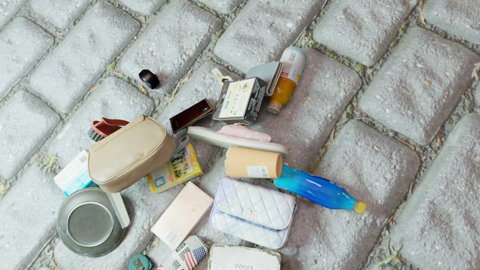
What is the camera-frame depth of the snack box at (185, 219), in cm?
87.0
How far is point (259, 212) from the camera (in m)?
0.79
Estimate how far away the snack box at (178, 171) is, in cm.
91.1
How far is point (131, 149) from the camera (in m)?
0.78
